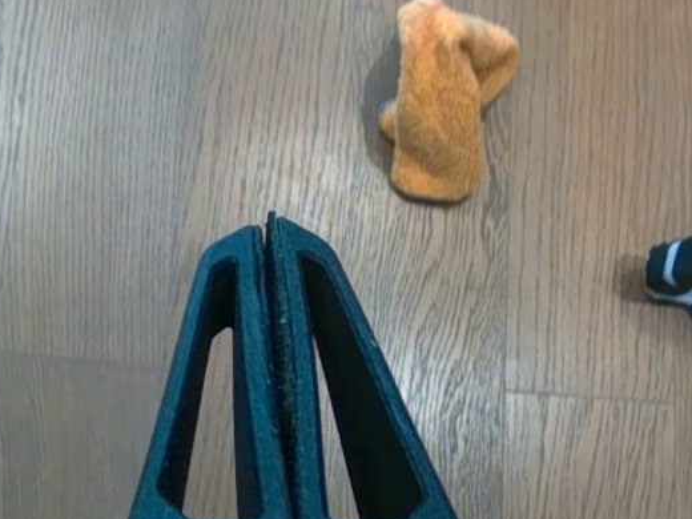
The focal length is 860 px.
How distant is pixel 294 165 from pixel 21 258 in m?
0.217

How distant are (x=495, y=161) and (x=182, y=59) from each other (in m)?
0.255

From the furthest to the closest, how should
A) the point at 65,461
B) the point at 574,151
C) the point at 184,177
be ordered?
the point at 574,151 > the point at 184,177 > the point at 65,461

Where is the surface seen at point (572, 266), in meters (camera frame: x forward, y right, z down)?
(0.680, 0.165, 0.005)

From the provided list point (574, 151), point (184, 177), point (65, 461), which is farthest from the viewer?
point (574, 151)

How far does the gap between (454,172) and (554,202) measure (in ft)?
0.308

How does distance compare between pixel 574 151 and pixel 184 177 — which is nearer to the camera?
pixel 184 177

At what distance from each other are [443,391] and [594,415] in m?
0.111

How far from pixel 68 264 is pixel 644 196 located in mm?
444

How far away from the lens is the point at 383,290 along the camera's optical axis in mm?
649

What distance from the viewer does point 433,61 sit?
0.608 metres

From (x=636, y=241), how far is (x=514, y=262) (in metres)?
0.096

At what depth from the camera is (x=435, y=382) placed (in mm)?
642

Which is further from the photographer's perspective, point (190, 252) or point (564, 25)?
point (564, 25)

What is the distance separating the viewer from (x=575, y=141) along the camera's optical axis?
707 mm

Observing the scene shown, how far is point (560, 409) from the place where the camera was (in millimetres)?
655

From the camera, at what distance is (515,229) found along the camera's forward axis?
679mm

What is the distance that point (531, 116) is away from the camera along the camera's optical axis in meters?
0.705

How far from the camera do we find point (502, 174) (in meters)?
0.688

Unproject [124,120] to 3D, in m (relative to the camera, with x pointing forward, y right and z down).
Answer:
(0.641, -0.171, -0.108)

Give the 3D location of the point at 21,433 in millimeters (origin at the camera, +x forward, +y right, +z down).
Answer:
(578, -231, 124)

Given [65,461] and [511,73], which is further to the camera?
[511,73]

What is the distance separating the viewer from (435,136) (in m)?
0.624
